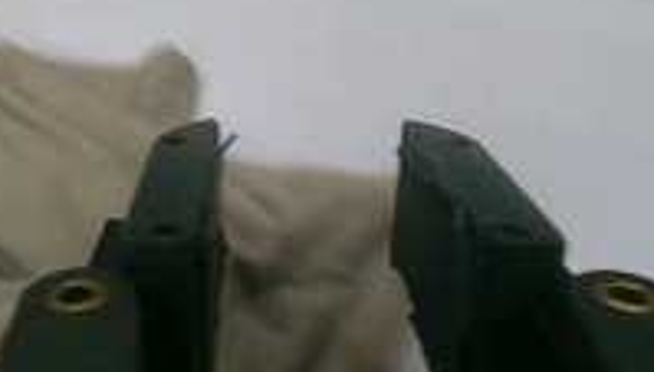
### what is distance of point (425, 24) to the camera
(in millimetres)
208 millimetres or so.

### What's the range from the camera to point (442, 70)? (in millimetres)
Estimated at 196 millimetres.

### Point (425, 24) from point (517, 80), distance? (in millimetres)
Looks like 32 millimetres.

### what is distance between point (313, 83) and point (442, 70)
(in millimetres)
Close to 35 millimetres.

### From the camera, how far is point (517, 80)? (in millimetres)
About 194 millimetres from the camera.

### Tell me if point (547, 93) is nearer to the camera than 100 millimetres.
no

